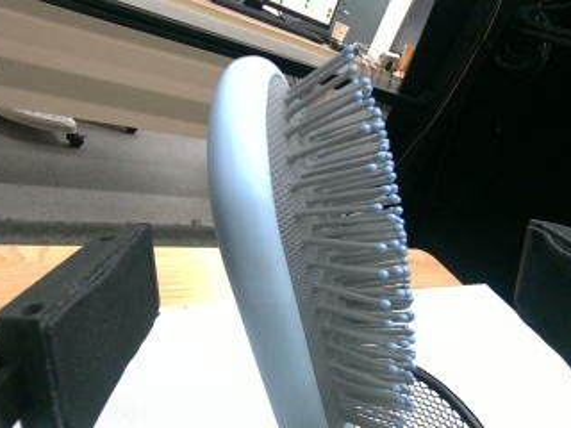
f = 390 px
Please report the distance between the lens and the surface at (314, 61). [metres] Tell me briefly.
Answer:
Estimated at 1.33 m.
What is the distance between the camera and the surface at (543, 120)? [metres] Tell me briefly.
Answer:
Depth: 1.15 m.
What distance separates the surface at (466, 115) from the camera? [metres] Tell me briefly.
Answer:
Its depth is about 1.29 m.
Work out how far the surface at (232, 152) is from the camera's viewpoint. [metres] Tell me briefly.
Answer:
It's roughly 0.08 m from the lens.
Is the surface at (175, 214) in front of the surface at (496, 241), as seen from the camera? (yes/no)
Answer:
No.
What depth does the camera see the surface at (206, 27) at? [metres] Tell me briefly.
Answer:
The surface at (206, 27) sits about 1.13 m away.
